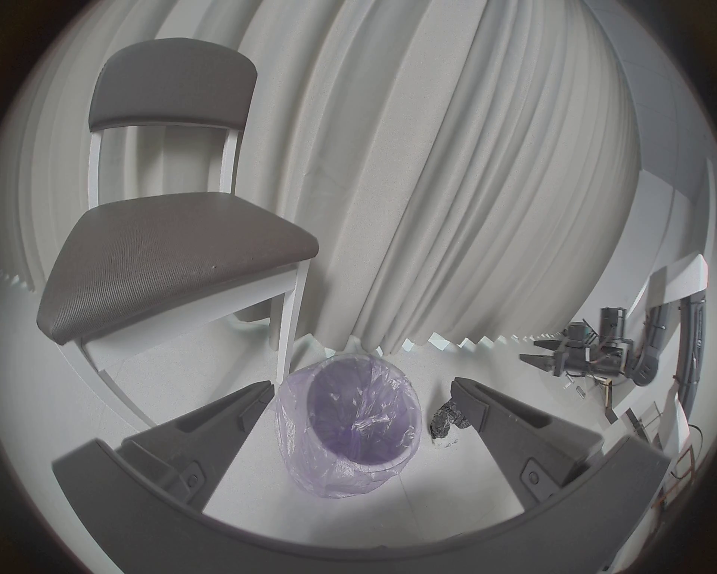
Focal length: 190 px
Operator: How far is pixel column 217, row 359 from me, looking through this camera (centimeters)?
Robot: Looks like 49.1 cm.
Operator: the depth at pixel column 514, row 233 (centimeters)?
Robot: Its depth is about 62.8 cm.
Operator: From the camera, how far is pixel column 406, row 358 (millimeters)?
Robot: 788 mm or so.
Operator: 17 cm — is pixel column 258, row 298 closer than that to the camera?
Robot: No
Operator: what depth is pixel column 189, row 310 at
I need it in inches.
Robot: Approximately 6.9 in.
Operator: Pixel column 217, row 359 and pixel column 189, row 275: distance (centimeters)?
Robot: Estimated: 48.9 cm.
